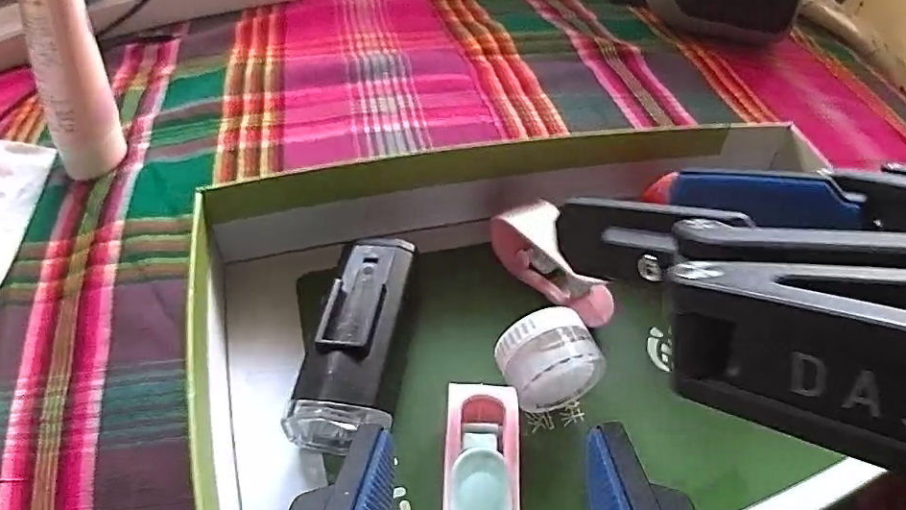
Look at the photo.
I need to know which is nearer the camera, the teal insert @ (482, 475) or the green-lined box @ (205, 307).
Going with the teal insert.
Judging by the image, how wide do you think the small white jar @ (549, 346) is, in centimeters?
2.7 cm wide.
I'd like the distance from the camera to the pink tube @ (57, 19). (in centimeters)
Estimated at 16.4 cm.
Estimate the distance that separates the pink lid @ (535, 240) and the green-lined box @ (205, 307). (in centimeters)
Close to 10.2 cm.
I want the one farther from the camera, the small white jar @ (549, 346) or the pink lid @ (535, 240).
The pink lid is deeper.
